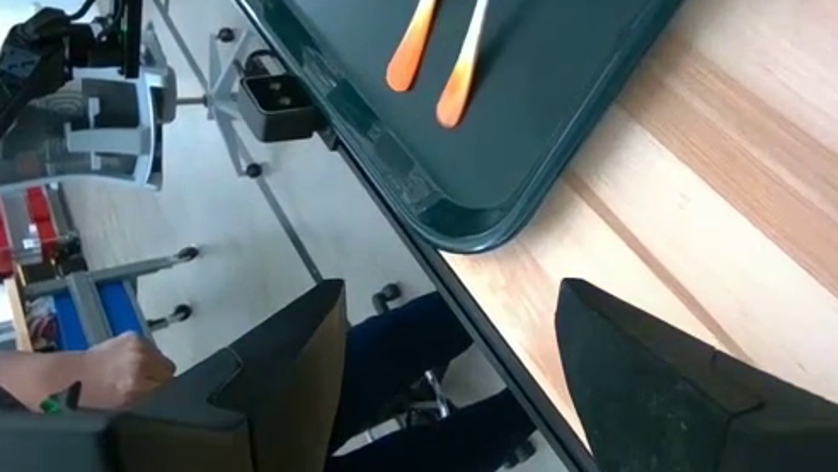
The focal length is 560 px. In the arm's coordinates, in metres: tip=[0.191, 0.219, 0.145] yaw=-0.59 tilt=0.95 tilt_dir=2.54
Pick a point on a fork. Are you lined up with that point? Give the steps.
Fork: at (457, 89)
Where the gripper would land, going straight down: (789, 178)
Offset right in the image ≈ -0.168 m
Offset up in the image ≈ 0.012 m
Image right, in the arm's axes = (cos(yaw), sin(yaw)) = (cos(-0.59), sin(-0.59)) = (0.831, -0.556)
Image up, in the arm's axes = (-sin(yaw), cos(yaw)) = (0.556, 0.831)
Move = offset right × image right + offset up × image up = -0.168 × (0.831, -0.556) + 0.012 × (0.556, 0.831) = (-0.133, 0.103) m
Target = tip + move = (0.191, 0.219) + (-0.133, 0.103) = (0.058, 0.322) m
Distance to move = √((-0.133)² + 0.103²) = 0.168 m
Lined up (within 0.02 m)? 0.168 ≥ 0.02, so no
